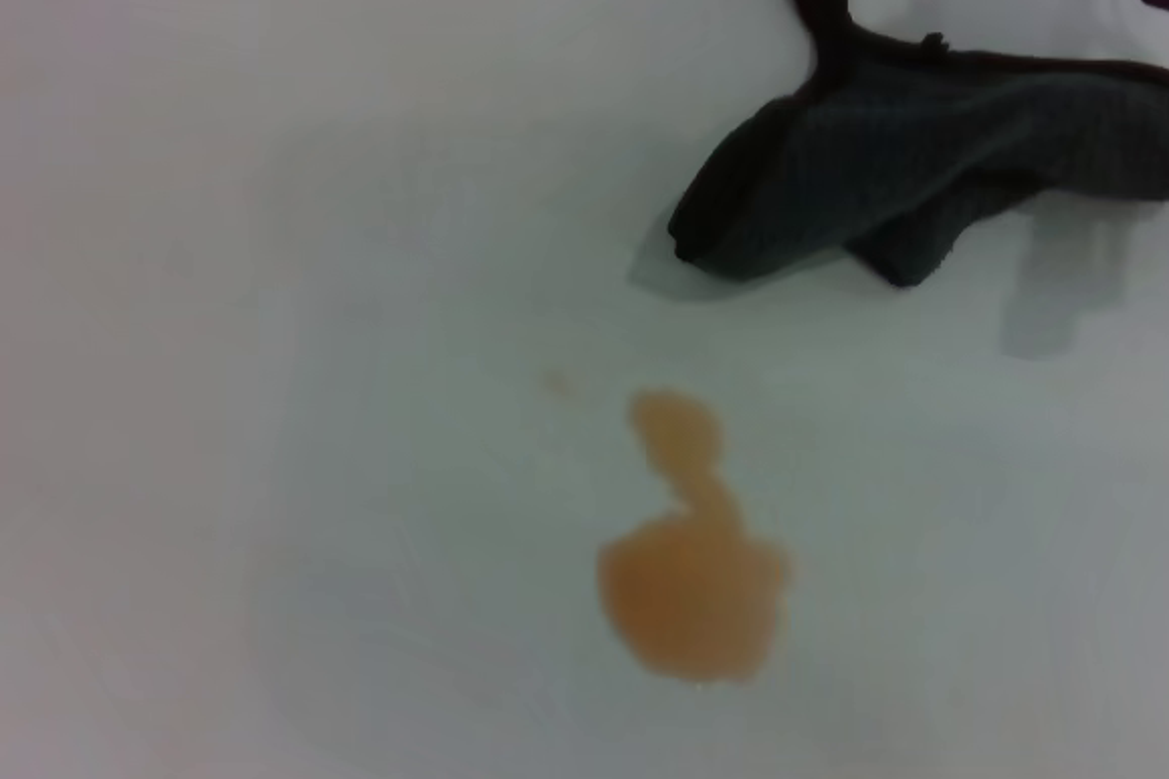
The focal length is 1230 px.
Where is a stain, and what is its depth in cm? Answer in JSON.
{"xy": [693, 588], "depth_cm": 25.5}
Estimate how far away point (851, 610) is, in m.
0.26
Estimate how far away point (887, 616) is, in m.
0.26
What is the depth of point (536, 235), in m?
0.29
